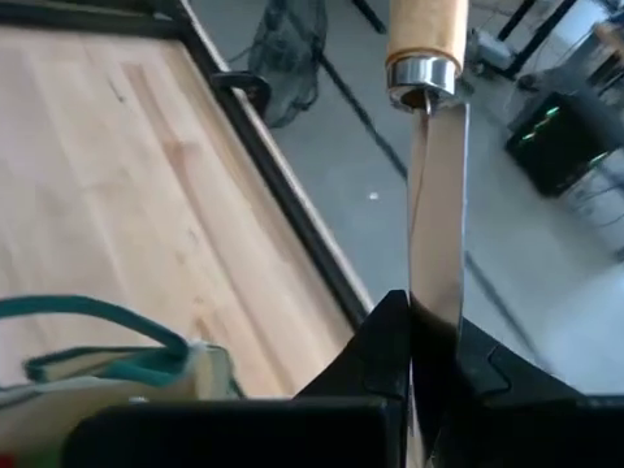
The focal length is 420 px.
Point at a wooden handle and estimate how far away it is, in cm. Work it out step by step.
Location: (427, 27)
Opposite edges: (390, 31), (465, 37)
Span in pixels = √((465 − 390)² + (37 − 31)²) = 75 px
Actual span ≈ 1.7 cm
Distance = focal length × actual span / span in pixels = 420 × 1.7 / 75 = 9.5 cm
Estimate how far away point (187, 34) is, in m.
0.585
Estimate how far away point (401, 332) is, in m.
0.079
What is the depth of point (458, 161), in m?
0.080
